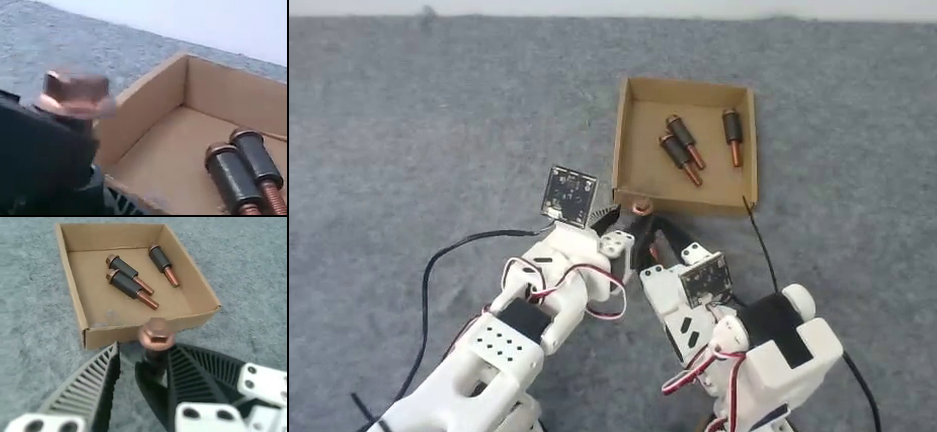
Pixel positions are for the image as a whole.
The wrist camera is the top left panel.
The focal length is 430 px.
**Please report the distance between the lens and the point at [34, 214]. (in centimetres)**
about 10.8 centimetres

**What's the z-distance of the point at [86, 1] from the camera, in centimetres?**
about 50.2 centimetres

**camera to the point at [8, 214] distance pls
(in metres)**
about 0.097 metres

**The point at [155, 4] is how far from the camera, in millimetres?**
about 470 millimetres

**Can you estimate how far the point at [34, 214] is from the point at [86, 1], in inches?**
about 16.7 inches

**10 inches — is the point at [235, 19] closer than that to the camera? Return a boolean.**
false

